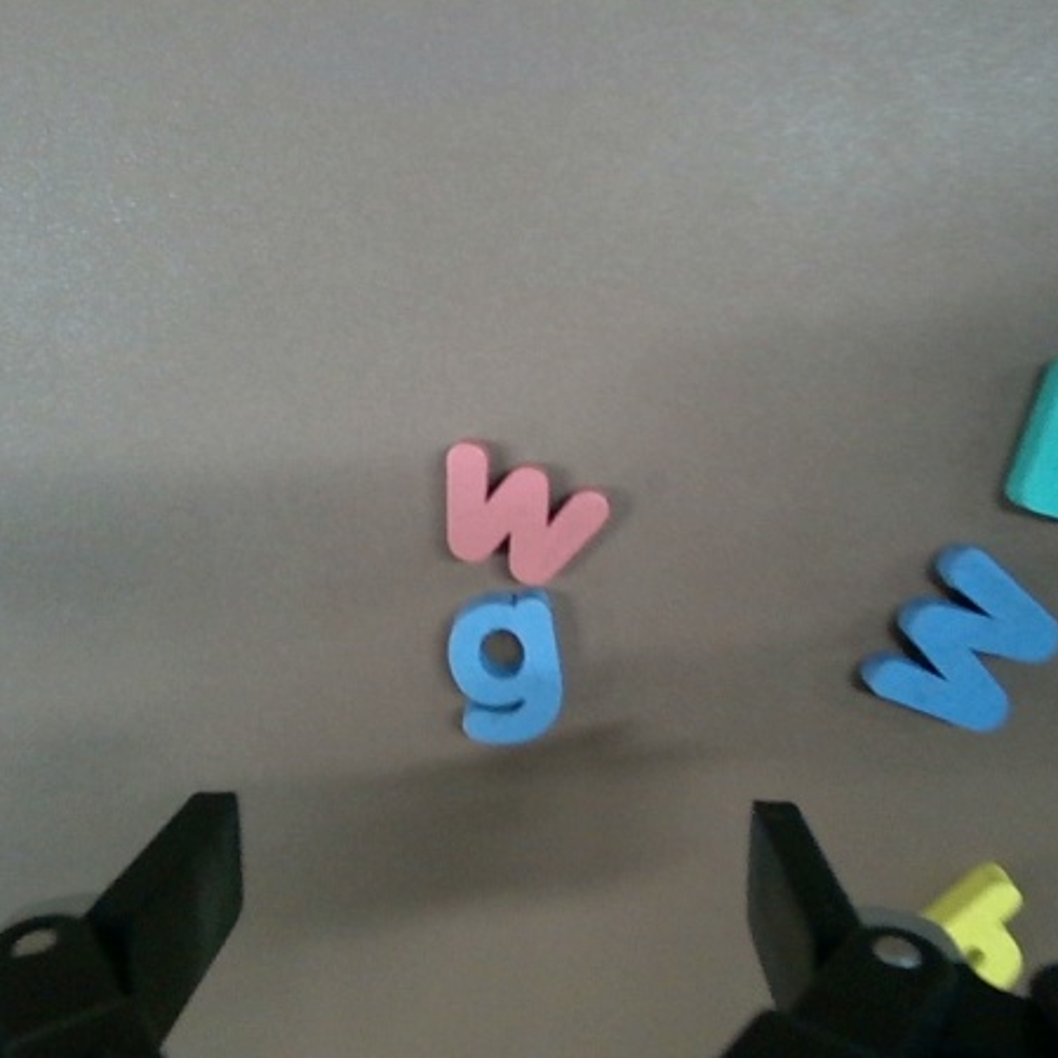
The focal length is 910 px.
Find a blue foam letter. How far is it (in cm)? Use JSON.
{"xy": [1012, 624], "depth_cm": 19.6}
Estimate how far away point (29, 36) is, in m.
0.180
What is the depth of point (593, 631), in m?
0.206
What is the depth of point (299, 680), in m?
0.208
